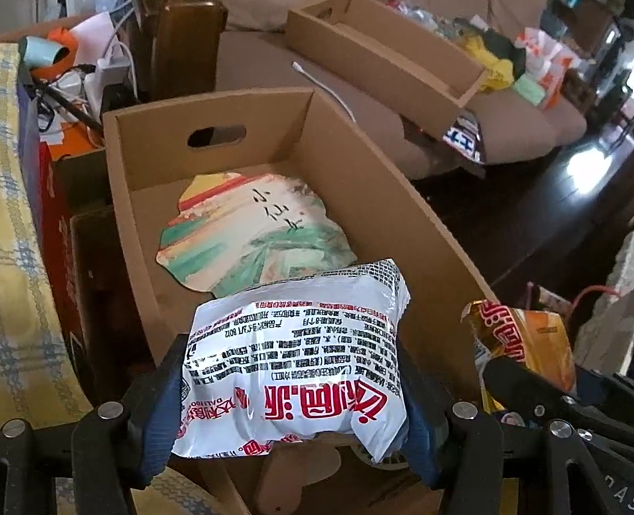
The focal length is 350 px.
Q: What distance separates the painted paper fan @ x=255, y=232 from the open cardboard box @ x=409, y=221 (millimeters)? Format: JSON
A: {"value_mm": 154}
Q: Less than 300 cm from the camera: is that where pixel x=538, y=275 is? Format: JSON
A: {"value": true}
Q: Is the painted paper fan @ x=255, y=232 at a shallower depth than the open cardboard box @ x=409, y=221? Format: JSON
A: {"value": false}
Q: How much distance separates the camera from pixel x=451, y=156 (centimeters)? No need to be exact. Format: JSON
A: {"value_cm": 64}
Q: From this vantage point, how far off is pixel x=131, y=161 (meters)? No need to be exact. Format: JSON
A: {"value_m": 0.31}
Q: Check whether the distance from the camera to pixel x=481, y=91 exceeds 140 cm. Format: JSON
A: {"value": false}
